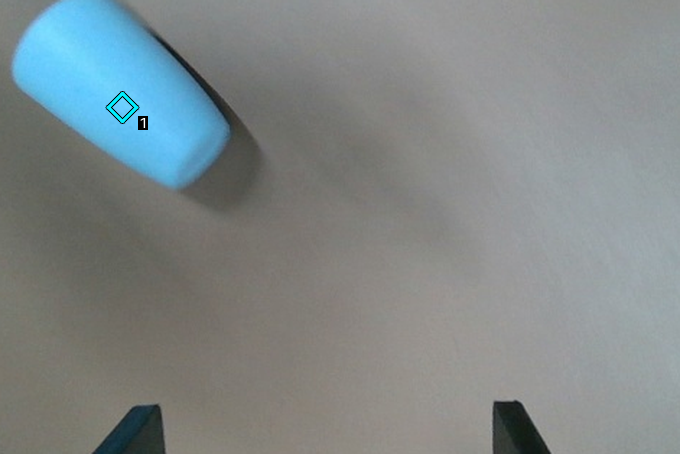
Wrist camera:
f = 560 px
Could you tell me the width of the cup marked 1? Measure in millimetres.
roughly 70 millimeters
